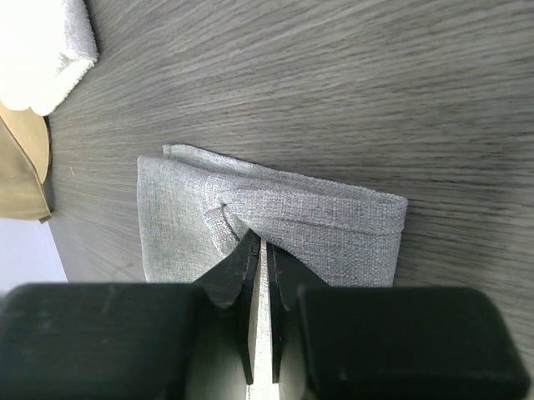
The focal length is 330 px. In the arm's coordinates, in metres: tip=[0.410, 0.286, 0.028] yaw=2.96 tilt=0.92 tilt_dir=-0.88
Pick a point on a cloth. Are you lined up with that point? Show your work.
Cloth: at (201, 197)
Spot straight below the gripper: (277, 232)
Error right in the picture ≈ -0.041 m
Error up in the picture ≈ 0.011 m
Picture right, in the arm's axes = (cos(yaw), sin(yaw)) = (cos(2.96), sin(2.96)) = (-0.984, 0.181)
Picture up, in the arm's axes = (-sin(yaw), cos(yaw)) = (-0.181, -0.984)
Move = error right * picture right + error up * picture up = -0.041 * (-0.984, 0.181) + 0.011 * (-0.181, -0.984) = (0.038, -0.018) m
Target = tip + move = (0.410, 0.286) + (0.038, -0.018) = (0.448, 0.268) m
Distance to move = sqrt(0.038^2 + (-0.018)^2) = 0.042 m
Lined up (within 0.02 m)? 0.042 >= 0.02, so no
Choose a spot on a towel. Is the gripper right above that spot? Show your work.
Towel: at (47, 39)
Spot straight below the gripper: (277, 232)
Error right in the picture ≈ -0.191 m
Error up in the picture ≈ 0.095 m
Picture right, in the arm's axes = (cos(yaw), sin(yaw)) = (cos(2.96), sin(2.96)) = (-0.984, 0.181)
Picture up, in the arm's axes = (-sin(yaw), cos(yaw)) = (-0.181, -0.984)
Move = error right * picture right + error up * picture up = -0.191 * (-0.984, 0.181) + 0.095 * (-0.181, -0.984) = (0.171, -0.128) m
Target = tip + move = (0.410, 0.286) + (0.171, -0.128) = (0.581, 0.158) m
Distance to move = sqrt(0.171^2 + (-0.128)^2) = 0.214 m
Lined up (within 0.02 m)? 0.214 >= 0.02, so no
